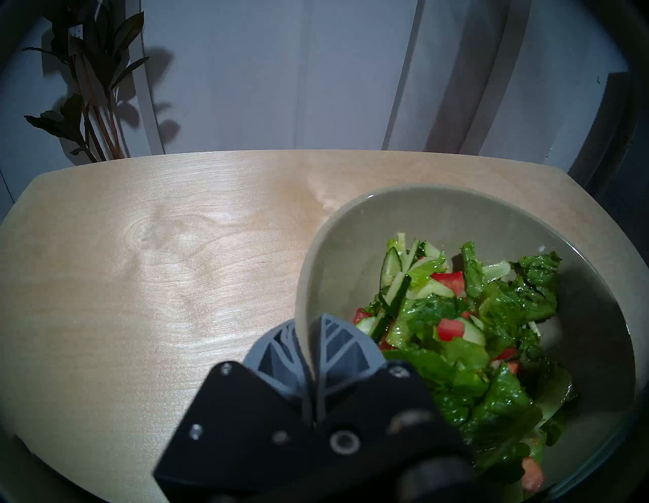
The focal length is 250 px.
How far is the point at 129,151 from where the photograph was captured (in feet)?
3.656

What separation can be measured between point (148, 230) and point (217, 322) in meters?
0.141

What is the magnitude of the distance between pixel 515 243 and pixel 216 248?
26.2cm

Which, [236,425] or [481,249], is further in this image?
[481,249]

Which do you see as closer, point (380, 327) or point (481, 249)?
point (380, 327)

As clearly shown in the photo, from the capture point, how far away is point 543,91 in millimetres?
1313

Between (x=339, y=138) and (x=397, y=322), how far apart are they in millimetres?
1485

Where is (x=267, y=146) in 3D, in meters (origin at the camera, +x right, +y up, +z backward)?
(-0.321, 0.634, -1.480)

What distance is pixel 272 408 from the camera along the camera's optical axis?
6.0 centimetres

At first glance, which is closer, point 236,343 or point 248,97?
point 236,343

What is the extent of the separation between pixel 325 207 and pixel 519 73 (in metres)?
1.888

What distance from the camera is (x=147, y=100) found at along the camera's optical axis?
1.073 meters

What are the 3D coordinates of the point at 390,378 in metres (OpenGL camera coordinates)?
(0.020, -0.037, -0.068)

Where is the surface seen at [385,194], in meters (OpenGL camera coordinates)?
(0.043, 0.037, -0.162)

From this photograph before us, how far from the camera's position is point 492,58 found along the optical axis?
131.7cm

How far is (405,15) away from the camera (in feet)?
3.149

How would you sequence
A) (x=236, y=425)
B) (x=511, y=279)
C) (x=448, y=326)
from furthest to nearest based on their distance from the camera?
(x=511, y=279) → (x=448, y=326) → (x=236, y=425)

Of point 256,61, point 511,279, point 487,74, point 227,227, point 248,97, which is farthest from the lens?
point 487,74

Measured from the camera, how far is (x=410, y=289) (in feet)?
0.481

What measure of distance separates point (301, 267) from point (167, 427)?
0.531 ft

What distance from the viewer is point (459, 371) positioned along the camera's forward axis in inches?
4.31

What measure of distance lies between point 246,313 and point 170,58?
1.459 m

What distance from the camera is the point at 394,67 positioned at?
1.146 metres
